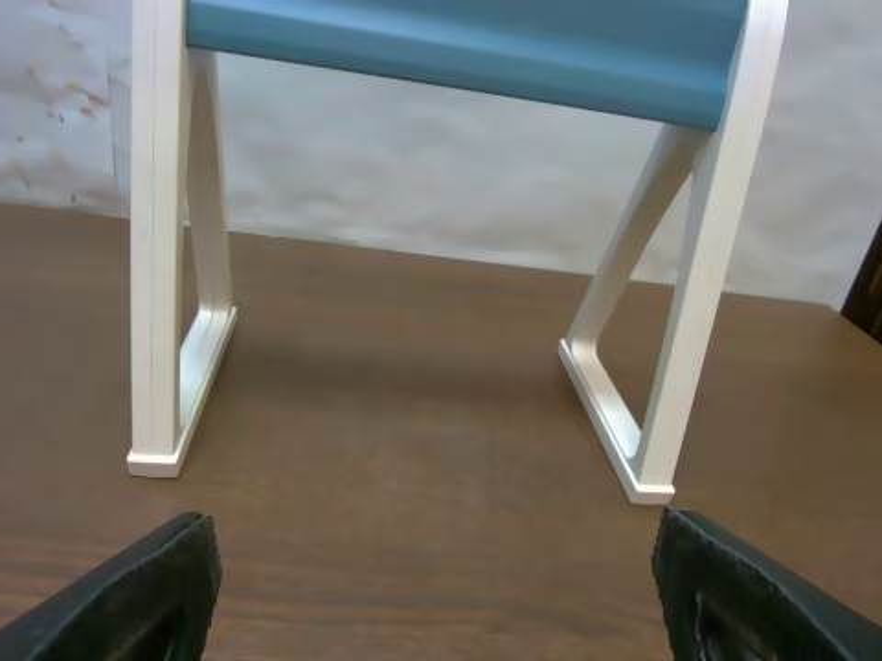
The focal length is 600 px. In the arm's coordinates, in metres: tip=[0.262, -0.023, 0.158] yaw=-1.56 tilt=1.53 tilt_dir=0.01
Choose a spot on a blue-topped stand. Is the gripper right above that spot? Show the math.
Blue-topped stand: at (460, 44)
Where the gripper would land: below the image
Offset right in the image ≈ -0.003 m
Offset up in the image ≈ 0.240 m
Image right, in the arm's axes = (cos(yaw), sin(yaw)) = (cos(-1.56), sin(-1.56)) = (0.011, -1.000)
Image up, in the arm's axes = (-sin(yaw), cos(yaw)) = (1.000, 0.011)
Move = offset right × image right + offset up × image up = -0.003 × (0.011, -1.000) + 0.240 × (1.000, 0.011) = (0.240, 0.006) m
Target = tip + move = (0.262, -0.023) + (0.240, 0.006) = (0.502, -0.017) m
Length of the move = √(0.240² + 0.006²) = 0.240 m
Lined up (within 0.02 m)? 0.240 ≥ 0.02, so no
